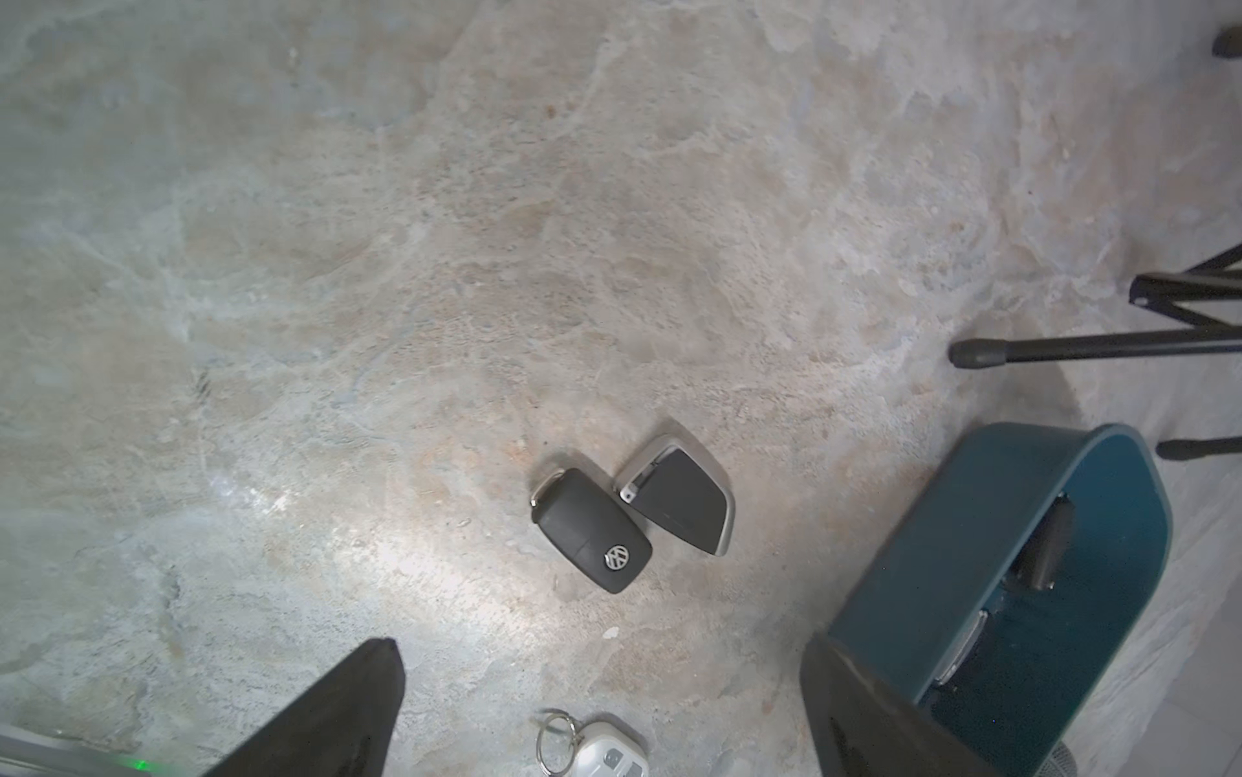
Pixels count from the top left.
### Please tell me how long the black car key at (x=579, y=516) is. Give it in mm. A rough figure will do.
64 millimetres.

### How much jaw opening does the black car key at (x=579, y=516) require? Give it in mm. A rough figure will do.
32 millimetres or so.

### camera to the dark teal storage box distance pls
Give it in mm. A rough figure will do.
The depth is 310 millimetres.

